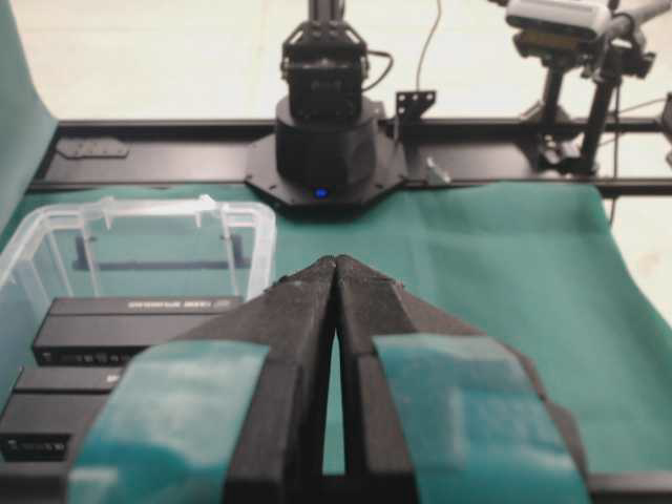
[request] Estimate the distance between the camera and the spot at pixel <442, 28>.
[reply] roughly 2.97 metres
[request] What's the range from the camera to the spot at pixel <612, 193>?
[reply] roughly 0.82 metres
[request] Now determine: the spot at pixel <110, 101> or the spot at pixel <349, 130>, which is farther from the camera?
[reply] the spot at pixel <110, 101>
[request] Which one is more in the foreground, the spot at pixel <197, 103> or the spot at pixel <394, 200>?
[reply] the spot at pixel <394, 200>
[request] What is the depth value of the spot at pixel <455, 103>?
[reply] roughly 2.40 metres
[request] how far is the spot at pixel <197, 103> from the spot at pixel <442, 28> in real life
[reply] roughly 1.22 metres
[request] What is the true 3D distance from the spot at pixel <455, 103> to the spot at pixel <110, 101>?
[reply] roughly 1.24 metres
